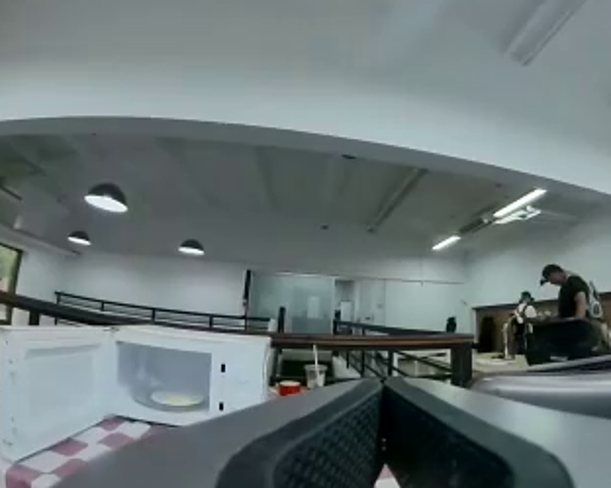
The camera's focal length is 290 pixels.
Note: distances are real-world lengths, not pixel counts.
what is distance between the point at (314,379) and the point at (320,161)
roughly 3.36 metres
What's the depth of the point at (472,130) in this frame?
roughly 1.78 metres
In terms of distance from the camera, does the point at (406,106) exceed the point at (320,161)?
nope
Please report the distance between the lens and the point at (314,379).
roughly 1.21 metres
